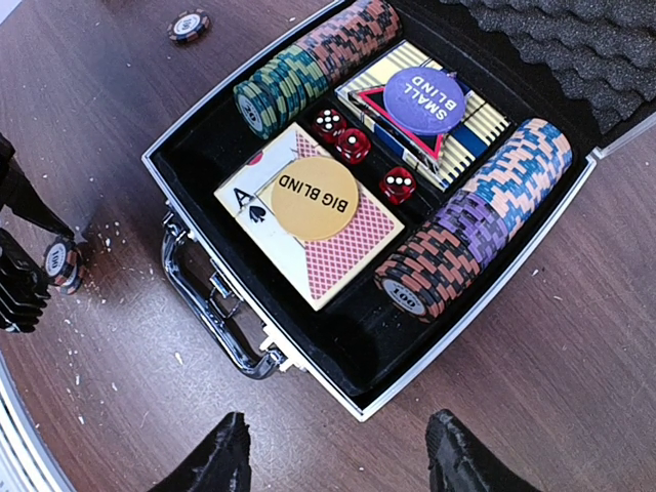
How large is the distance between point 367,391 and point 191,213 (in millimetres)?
135

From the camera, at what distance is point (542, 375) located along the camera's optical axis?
0.589 feet

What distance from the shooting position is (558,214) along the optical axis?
166 mm

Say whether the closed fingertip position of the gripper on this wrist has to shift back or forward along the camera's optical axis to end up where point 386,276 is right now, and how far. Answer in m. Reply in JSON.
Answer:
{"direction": "forward", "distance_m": 0.076}

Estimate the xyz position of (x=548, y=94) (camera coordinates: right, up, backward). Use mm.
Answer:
(130, 90, -169)

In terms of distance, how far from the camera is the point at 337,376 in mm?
159

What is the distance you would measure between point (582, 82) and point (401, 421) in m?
0.226

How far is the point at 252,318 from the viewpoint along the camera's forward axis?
20.4 cm

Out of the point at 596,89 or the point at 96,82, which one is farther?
the point at 96,82

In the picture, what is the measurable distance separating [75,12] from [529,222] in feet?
1.812

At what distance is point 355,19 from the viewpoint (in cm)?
18.9

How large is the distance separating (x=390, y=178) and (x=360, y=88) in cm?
6.1

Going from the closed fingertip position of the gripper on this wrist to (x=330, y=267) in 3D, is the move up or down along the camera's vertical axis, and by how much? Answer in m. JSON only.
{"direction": "up", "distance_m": 0.043}

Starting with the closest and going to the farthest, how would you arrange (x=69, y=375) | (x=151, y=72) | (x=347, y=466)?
(x=347, y=466)
(x=69, y=375)
(x=151, y=72)

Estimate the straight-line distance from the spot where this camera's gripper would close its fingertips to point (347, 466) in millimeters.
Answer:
120

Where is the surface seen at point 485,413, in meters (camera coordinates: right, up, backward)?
(0.092, -0.103, -0.179)

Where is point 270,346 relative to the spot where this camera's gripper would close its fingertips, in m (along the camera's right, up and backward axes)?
(-0.034, 0.001, -0.082)

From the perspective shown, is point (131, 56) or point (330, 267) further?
point (131, 56)

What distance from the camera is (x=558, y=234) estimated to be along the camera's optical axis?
19.5cm

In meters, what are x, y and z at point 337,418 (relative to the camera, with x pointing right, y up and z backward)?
(0.003, -0.103, -0.188)

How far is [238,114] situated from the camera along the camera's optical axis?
218 mm

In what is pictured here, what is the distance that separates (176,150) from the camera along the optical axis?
205 mm

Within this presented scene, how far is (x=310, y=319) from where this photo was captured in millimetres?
180

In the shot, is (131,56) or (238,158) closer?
(238,158)

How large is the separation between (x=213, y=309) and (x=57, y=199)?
190 millimetres

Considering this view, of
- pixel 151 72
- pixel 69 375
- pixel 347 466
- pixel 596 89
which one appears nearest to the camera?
pixel 596 89

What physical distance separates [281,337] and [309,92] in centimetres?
14.1
